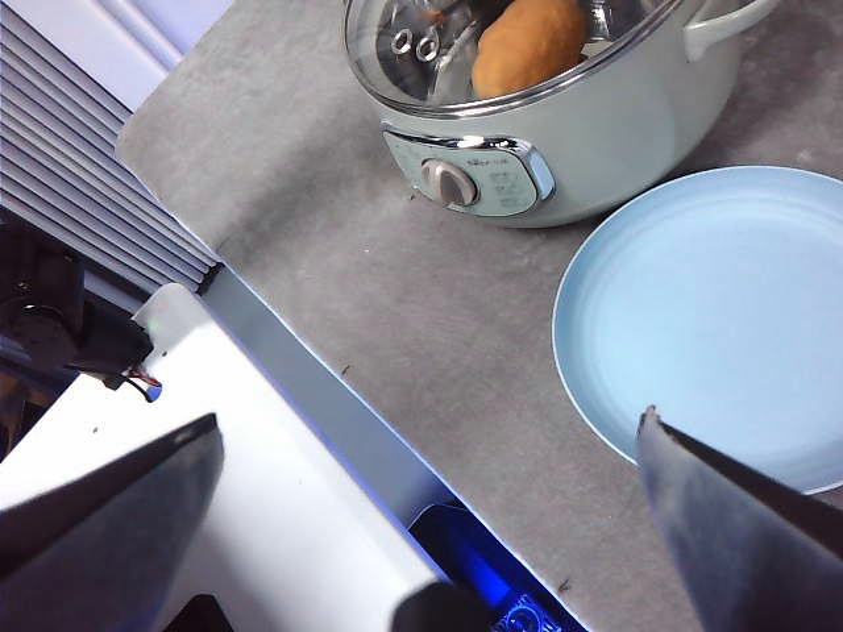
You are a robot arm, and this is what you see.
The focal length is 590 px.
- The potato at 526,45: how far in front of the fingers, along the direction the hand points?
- Around 30.0 cm forward.
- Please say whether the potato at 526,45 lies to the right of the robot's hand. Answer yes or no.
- yes
